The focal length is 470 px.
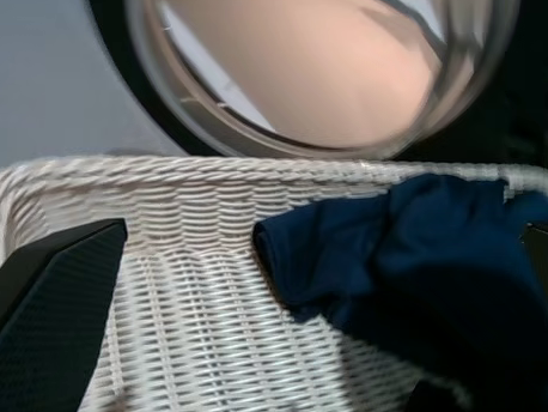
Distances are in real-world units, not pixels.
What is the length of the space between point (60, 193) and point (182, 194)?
6.9 centimetres

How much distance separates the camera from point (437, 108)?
1.289ft

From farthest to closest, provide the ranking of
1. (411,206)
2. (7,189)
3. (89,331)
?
(411,206) → (7,189) → (89,331)

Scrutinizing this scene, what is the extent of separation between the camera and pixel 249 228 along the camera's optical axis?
0.321m

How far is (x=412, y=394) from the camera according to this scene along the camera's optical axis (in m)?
0.292

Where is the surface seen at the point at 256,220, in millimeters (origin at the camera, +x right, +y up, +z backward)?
(-12, -10, -320)

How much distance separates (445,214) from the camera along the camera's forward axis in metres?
0.320

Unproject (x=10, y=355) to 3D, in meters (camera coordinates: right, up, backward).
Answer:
(-0.037, -0.021, -0.067)

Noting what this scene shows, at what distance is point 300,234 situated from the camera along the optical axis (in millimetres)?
312

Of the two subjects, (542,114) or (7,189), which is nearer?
(7,189)

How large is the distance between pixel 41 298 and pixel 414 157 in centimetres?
39.7

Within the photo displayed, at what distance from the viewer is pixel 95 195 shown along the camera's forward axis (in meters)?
0.262

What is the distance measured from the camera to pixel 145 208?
0.281 meters

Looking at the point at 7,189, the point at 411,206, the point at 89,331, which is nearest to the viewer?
the point at 89,331

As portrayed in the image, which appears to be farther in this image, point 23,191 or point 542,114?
point 542,114

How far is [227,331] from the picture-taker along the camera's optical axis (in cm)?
28.1

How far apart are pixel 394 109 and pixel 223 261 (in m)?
0.205

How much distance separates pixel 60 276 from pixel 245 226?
24.0cm

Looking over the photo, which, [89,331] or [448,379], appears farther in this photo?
[448,379]

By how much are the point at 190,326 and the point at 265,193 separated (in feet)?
0.314

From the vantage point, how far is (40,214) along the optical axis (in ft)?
0.818

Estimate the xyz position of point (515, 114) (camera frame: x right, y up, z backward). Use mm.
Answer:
(197, 75, -379)

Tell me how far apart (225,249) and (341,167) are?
0.324 ft
